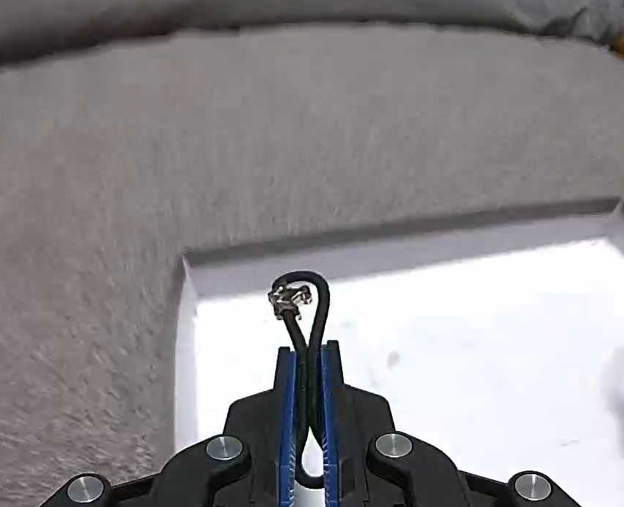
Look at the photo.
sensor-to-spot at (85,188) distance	313 millimetres
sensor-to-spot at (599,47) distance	751 millimetres
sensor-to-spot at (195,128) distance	384 millimetres
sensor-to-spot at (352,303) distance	236 millimetres
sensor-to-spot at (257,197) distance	307 millimetres
